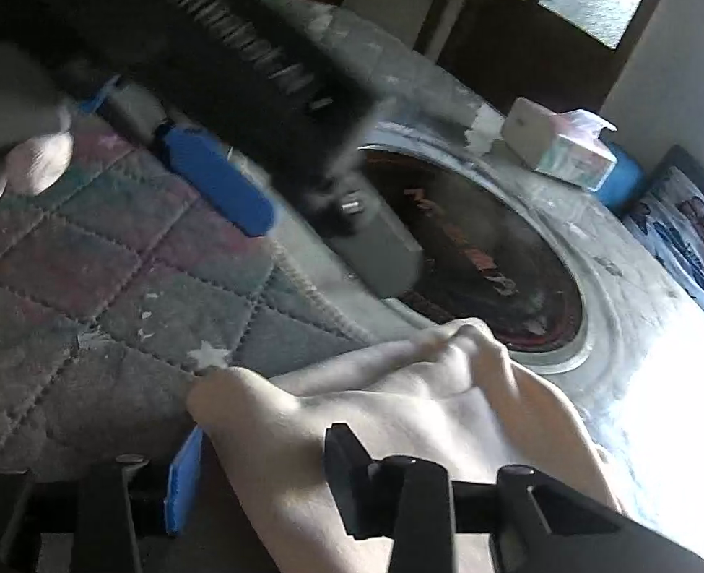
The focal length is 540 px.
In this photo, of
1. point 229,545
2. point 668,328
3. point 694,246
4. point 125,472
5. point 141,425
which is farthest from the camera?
point 694,246

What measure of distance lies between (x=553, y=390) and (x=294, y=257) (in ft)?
0.487

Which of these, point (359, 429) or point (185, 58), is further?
point (359, 429)

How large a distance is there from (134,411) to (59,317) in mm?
52

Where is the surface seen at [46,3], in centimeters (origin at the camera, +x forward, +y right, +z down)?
(9.2, -6.4, -6.3)

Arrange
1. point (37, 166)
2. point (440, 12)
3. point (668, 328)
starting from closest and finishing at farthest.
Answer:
point (37, 166) → point (668, 328) → point (440, 12)

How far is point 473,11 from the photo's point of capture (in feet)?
7.648

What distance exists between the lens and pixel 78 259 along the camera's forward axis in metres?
0.218

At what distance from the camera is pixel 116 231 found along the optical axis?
0.792 feet

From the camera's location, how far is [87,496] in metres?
0.075

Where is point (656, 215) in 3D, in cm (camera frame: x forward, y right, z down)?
(156.5, 101.8, -23.6)

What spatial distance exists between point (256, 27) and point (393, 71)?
0.599m

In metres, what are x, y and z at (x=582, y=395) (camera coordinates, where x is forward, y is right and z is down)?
(0.307, 0.144, 0.065)

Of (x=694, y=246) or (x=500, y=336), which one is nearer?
(x=500, y=336)

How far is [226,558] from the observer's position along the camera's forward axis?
15.1 centimetres

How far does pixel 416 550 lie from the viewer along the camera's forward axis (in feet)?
0.222

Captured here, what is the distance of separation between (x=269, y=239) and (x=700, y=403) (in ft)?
1.232

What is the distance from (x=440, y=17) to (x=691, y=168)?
54.87 inches

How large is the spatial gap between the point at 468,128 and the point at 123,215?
1.464ft

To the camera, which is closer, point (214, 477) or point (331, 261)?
point (214, 477)

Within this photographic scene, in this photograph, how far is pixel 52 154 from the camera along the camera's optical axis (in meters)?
0.134

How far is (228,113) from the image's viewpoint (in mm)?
109

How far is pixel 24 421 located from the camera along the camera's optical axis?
15.5 cm
